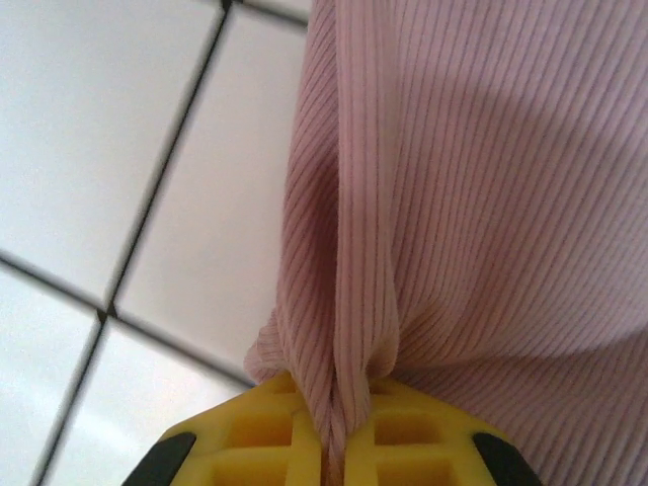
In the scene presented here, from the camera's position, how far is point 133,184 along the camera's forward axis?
0.120 metres

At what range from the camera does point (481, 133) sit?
94mm

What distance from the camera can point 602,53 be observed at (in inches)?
3.44

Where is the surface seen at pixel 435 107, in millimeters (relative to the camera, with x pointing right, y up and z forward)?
(27, 33, 96)

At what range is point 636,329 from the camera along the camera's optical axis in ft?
0.297

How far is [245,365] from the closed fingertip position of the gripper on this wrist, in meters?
0.030

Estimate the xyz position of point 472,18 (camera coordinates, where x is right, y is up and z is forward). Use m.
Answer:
(0.036, 0.054, 0.095)

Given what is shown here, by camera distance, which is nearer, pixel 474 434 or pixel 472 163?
pixel 474 434

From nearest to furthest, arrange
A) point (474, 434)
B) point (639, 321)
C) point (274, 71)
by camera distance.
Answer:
point (474, 434) < point (639, 321) < point (274, 71)

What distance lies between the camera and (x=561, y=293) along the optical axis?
0.296 feet

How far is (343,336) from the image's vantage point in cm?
6.9

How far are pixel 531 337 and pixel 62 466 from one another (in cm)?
14.0

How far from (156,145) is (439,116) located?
0.081 metres

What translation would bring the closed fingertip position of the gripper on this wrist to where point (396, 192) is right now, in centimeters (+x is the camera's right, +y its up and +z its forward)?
(1.6, 4.7, 0.1)

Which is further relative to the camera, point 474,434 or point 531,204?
point 531,204

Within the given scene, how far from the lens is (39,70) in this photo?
12.6 centimetres

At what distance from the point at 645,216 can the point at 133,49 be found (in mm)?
143

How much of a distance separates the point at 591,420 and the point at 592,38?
3.34 inches

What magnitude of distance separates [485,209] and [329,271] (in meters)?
0.043

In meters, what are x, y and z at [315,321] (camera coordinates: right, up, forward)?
(-0.001, -0.014, 0.073)

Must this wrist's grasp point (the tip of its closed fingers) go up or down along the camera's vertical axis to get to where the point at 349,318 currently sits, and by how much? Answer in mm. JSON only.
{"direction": "up", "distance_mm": 22}

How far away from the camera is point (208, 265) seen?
0.116 metres

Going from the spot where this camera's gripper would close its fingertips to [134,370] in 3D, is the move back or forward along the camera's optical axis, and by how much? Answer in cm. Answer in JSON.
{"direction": "forward", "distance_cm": 2.5}

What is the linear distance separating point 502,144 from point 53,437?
0.153 m

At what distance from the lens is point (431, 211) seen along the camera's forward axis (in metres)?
0.094

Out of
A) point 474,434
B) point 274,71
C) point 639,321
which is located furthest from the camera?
point 274,71

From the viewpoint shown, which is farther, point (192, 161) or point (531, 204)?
point (192, 161)
